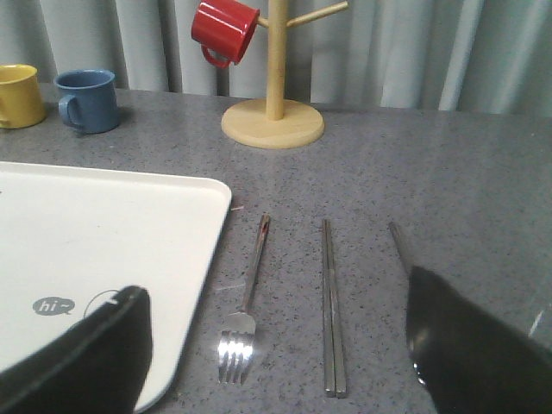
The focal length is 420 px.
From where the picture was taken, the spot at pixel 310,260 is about fifteen inches away.
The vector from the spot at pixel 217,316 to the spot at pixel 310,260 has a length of four inches.
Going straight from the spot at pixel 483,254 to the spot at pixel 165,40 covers twenty-two inches.
